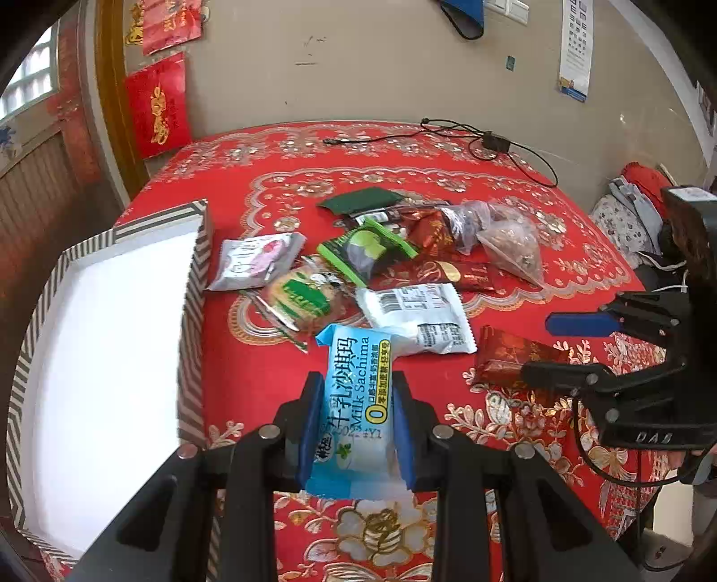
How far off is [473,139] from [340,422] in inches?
28.88

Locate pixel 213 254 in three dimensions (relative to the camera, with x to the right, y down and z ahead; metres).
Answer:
(-0.136, -0.053, 0.238)

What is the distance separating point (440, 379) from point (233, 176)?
1.244 ft

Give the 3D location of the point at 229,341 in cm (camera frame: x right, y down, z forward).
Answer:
(-8.9, 2.4, 18.2)

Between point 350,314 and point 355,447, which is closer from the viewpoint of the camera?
point 355,447

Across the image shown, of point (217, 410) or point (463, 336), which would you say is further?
point (463, 336)

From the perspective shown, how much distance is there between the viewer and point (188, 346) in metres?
0.147

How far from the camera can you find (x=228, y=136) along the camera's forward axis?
0.484 meters

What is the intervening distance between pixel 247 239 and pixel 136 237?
14.6 cm

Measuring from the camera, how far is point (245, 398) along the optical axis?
0.158m

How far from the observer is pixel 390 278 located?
22.9cm

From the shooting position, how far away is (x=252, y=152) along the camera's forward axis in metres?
0.405

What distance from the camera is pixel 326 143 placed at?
0.427 m

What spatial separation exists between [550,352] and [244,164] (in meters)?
0.462

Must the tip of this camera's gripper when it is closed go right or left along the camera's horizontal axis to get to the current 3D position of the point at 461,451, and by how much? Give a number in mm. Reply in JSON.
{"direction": "right", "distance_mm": 31}

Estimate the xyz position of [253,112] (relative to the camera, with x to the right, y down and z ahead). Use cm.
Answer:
(-24.1, -47.1, 50.3)

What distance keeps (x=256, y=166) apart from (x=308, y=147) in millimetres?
110

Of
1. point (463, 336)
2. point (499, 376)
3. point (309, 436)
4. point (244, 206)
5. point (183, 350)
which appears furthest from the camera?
point (244, 206)

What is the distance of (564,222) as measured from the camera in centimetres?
33.9

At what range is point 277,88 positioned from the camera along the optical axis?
472 mm

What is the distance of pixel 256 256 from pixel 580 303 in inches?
13.20

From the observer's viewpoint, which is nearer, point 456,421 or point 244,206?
point 456,421

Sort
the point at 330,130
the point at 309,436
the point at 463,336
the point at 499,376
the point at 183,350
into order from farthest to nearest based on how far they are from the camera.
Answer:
the point at 330,130 → the point at 463,336 → the point at 499,376 → the point at 183,350 → the point at 309,436

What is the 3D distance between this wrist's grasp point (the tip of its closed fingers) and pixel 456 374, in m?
0.087

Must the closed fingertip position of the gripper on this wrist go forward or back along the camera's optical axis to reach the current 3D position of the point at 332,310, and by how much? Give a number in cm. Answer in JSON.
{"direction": "forward", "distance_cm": 5.3}

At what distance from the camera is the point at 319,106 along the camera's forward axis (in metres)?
0.532

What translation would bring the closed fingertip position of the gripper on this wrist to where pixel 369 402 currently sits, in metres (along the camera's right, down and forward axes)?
(0.006, 0.002, -0.029)
